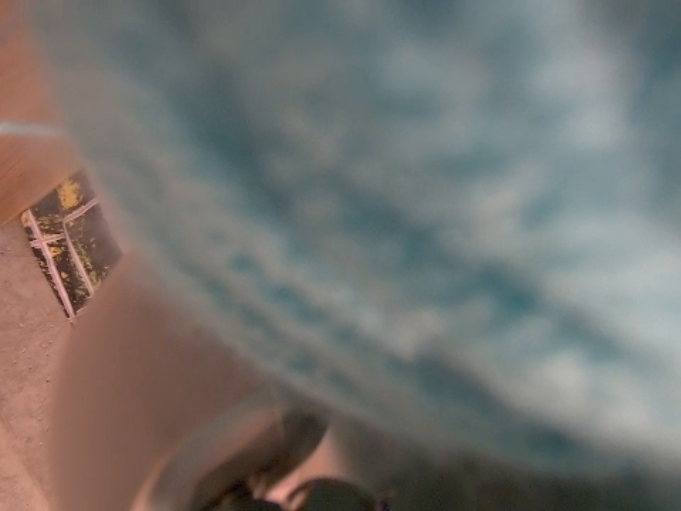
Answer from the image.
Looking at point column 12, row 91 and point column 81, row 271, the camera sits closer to point column 12, row 91.
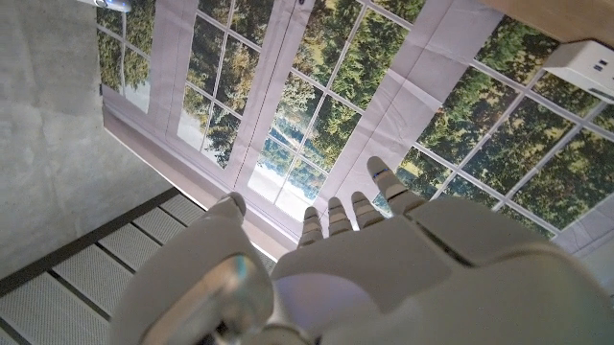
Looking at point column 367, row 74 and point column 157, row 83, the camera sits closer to point column 367, row 74.
